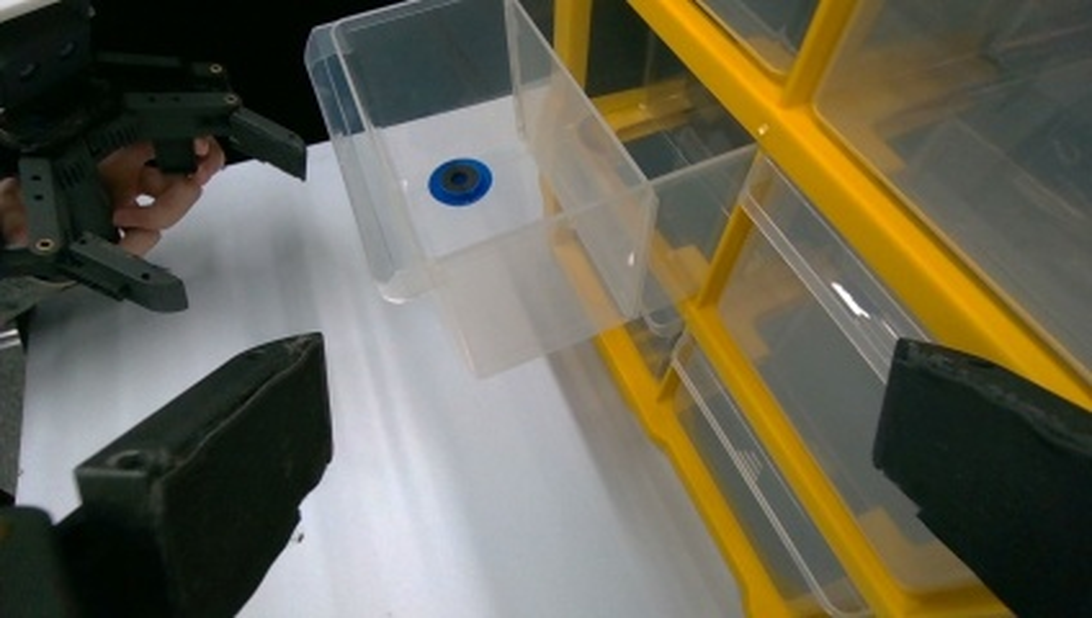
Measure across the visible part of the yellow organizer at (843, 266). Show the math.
True span ≈ 13.0 cm
Edge pixels: (647, 309), (1080, 309)
Span in the image = 1080 − 647 = 433 px
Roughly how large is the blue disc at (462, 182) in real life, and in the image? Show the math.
True span ≈ 2.7 cm
Edge pixels: (431, 182), (490, 182)
Span in the image = 490 − 431 = 59 px
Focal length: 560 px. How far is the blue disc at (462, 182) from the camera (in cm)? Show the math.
Depth = focal length × true span ÷ span in the image = 560 × 2.7 ÷ 59 = 25.6 cm
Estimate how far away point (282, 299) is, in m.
0.371
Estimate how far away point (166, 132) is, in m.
0.276
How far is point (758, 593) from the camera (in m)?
0.258
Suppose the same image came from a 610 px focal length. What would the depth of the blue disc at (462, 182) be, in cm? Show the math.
Depth = focal length × true span ÷ span in the image = 610 × 2.7 ÷ 59 = 27.9 cm
